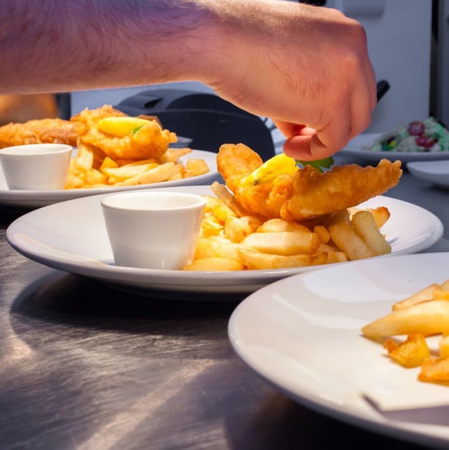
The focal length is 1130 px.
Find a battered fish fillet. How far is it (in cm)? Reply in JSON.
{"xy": [301, 185], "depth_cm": 76.6}
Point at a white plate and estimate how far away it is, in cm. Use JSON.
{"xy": [91, 245], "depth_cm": 85.7}
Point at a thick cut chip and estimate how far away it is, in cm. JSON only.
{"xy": [277, 260], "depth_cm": 72.5}
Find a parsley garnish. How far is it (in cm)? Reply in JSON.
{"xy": [318, 163], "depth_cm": 79.1}
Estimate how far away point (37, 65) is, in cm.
69.0
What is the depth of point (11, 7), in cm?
67.4
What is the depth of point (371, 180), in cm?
77.5
